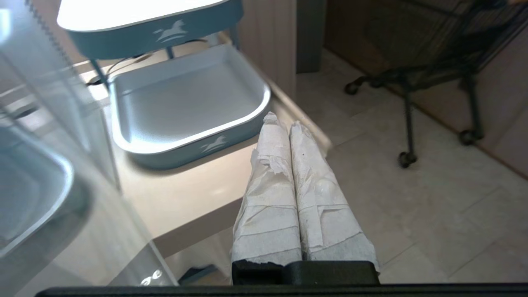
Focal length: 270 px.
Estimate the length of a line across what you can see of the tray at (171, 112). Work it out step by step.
True span ≈ 35.0 cm
Edges: (112, 130), (267, 85)
Span in the image = √((267 − 112)² + (130 − 85)²) = 161 px
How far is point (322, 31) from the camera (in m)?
2.16
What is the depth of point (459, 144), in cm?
172.0
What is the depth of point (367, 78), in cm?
201.7
